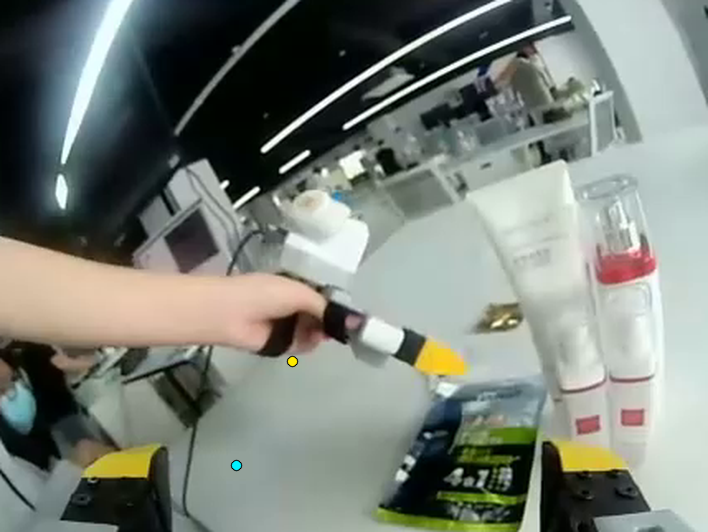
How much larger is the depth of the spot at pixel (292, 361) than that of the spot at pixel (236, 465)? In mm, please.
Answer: 256
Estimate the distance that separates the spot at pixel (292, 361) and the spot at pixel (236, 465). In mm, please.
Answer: 270
